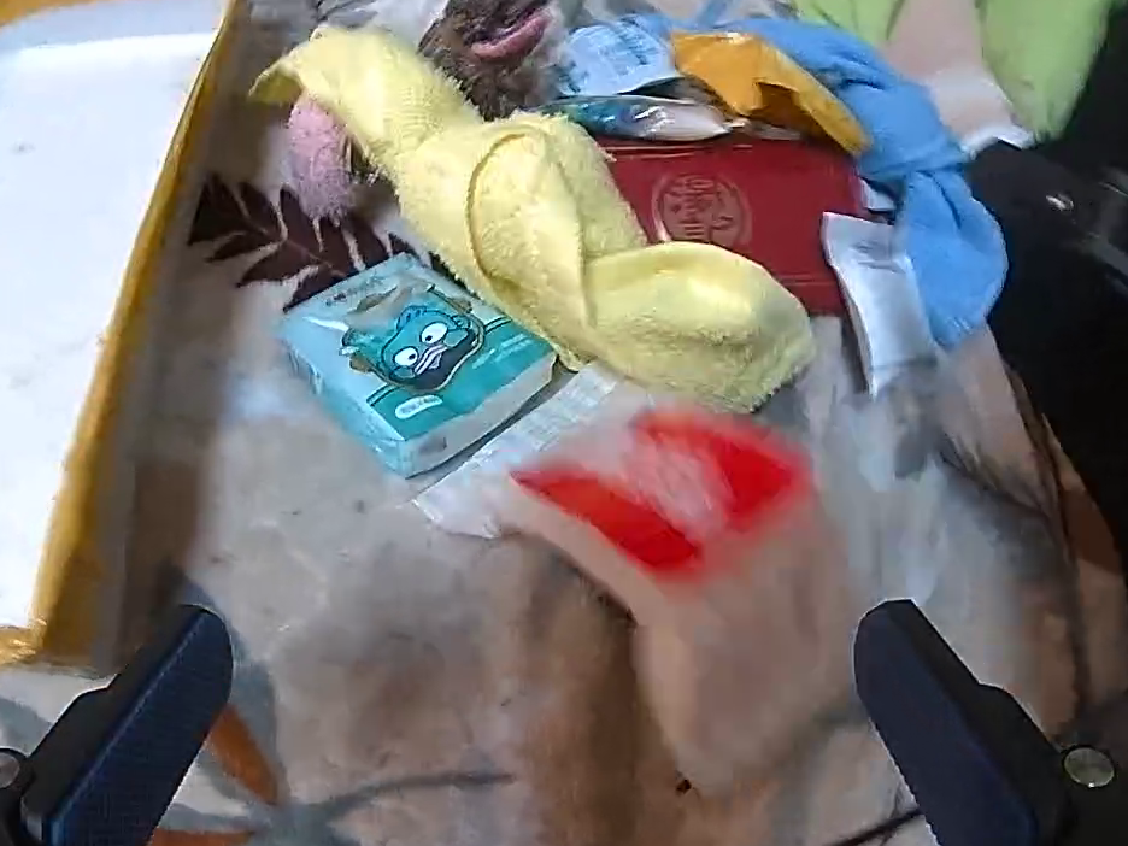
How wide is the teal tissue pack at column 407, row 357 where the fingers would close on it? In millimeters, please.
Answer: 55 mm
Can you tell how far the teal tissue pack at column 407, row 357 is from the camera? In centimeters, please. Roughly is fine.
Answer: 21 cm
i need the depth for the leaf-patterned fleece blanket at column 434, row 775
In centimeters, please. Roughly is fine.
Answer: 18 cm
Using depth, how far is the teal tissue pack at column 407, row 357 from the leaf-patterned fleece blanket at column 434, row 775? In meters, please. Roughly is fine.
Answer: 0.12 m
